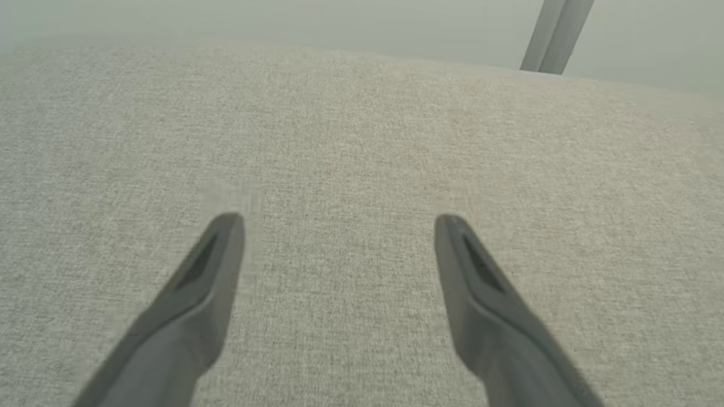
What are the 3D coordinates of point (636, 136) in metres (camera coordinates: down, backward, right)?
(-0.047, -0.344, 0.192)

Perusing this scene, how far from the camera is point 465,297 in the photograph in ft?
0.278

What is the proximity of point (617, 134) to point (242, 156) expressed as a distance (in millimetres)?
258

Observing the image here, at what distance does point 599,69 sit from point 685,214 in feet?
1.835

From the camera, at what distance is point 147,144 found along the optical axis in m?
0.265

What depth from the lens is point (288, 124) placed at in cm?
29.8

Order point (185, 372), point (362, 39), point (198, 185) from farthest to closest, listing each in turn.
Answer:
point (362, 39), point (198, 185), point (185, 372)

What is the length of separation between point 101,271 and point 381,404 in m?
0.128

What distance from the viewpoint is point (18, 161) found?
0.798 feet

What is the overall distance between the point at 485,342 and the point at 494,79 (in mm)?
364

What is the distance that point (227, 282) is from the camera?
3.51 inches

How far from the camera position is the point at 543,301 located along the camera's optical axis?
0.708 feet

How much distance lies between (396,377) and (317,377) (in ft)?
0.098

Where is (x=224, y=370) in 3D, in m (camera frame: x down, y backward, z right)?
(0.062, -0.171, -0.051)

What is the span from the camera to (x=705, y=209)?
28.3cm

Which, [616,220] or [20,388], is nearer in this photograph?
[20,388]

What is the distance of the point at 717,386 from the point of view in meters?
0.197

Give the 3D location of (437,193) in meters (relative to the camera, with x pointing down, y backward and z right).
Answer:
(-0.006, -0.262, 0.041)

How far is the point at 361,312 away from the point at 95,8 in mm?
674

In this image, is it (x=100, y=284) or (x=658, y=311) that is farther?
(x=658, y=311)

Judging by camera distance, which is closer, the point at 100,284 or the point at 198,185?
the point at 100,284

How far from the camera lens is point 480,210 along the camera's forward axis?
25.5 cm

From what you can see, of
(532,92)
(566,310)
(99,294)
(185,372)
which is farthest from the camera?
(532,92)
